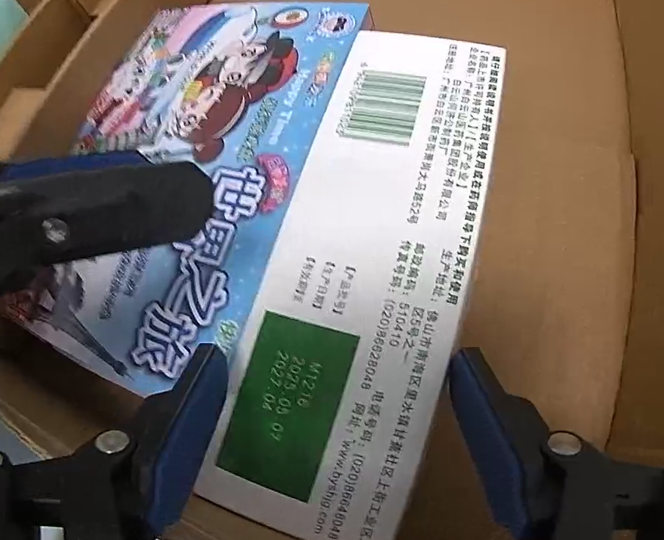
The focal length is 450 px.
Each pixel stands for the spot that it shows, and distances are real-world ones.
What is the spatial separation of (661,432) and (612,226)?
0.088 metres

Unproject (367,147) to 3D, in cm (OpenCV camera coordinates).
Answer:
(1.1, -4.0, 14.3)

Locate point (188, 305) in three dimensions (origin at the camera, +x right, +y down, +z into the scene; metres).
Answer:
(-0.046, 0.012, 0.141)

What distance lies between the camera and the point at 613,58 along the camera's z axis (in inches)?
7.08

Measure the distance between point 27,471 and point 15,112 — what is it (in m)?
0.209

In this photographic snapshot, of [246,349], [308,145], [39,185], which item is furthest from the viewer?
[308,145]

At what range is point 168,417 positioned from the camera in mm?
84

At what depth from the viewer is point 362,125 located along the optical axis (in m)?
0.146

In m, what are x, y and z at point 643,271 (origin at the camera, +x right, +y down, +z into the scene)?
(0.111, 0.003, 0.134)

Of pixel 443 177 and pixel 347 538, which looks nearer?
pixel 347 538

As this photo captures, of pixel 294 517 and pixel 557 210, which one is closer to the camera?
pixel 294 517

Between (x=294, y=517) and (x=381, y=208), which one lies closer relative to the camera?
(x=294, y=517)

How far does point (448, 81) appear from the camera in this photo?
0.144 m

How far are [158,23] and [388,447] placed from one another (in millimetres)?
226

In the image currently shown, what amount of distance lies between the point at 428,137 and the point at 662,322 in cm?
9.6

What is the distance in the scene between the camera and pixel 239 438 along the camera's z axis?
0.122 m

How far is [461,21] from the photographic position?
20.6 cm

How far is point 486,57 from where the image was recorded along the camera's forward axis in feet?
0.474

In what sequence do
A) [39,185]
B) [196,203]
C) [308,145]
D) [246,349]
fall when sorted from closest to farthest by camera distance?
[39,185] → [196,203] → [246,349] → [308,145]

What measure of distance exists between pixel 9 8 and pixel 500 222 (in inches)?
11.71

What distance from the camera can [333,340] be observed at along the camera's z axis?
0.124 meters

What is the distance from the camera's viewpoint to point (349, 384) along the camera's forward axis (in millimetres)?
119

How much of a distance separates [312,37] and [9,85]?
0.185 m
